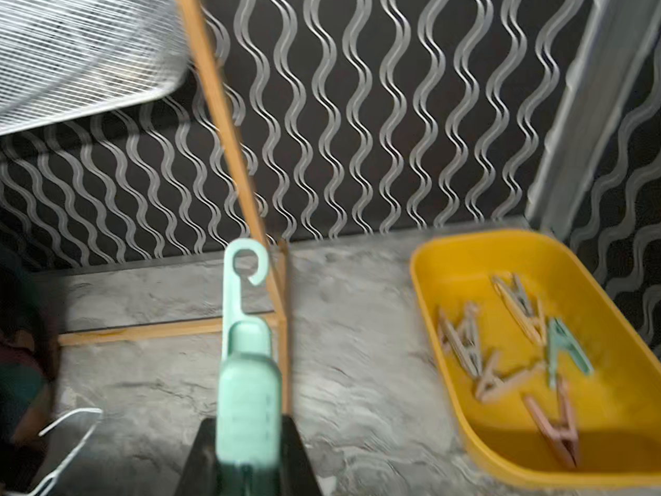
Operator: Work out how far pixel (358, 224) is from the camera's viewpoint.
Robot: Around 60.1 cm.
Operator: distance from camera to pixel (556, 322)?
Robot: Close to 44.3 cm.
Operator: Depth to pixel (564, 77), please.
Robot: 47.9 cm or so.
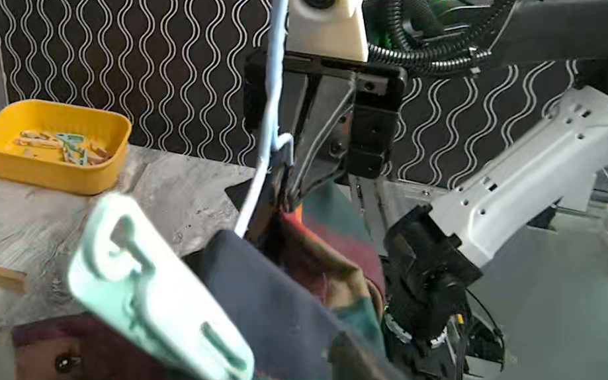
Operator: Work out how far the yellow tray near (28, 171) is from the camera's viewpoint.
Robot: Around 63.5 cm.
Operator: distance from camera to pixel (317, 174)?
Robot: Close to 28.0 cm.
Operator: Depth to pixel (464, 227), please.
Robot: 54.5 cm or so.
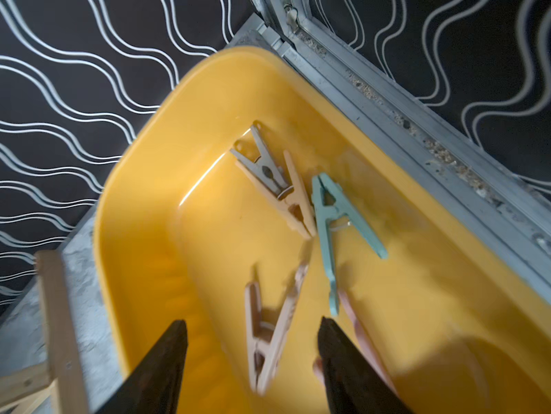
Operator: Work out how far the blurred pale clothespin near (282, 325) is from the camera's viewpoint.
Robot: Around 14.2 cm.
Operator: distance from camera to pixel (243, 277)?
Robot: Close to 16.4 cm.
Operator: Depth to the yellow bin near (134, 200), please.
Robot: 17.0 cm or so.
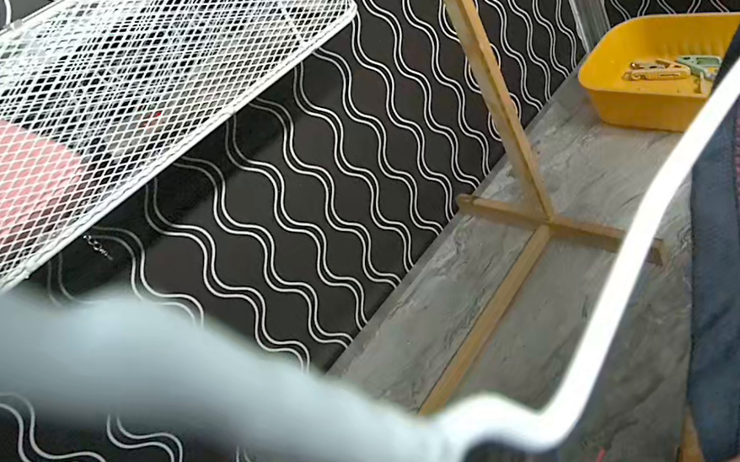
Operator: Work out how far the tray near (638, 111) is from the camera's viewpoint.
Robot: Around 61.7 cm.
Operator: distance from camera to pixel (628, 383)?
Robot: Close to 45.4 cm.
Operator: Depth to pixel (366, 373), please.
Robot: 61.9 cm or so.
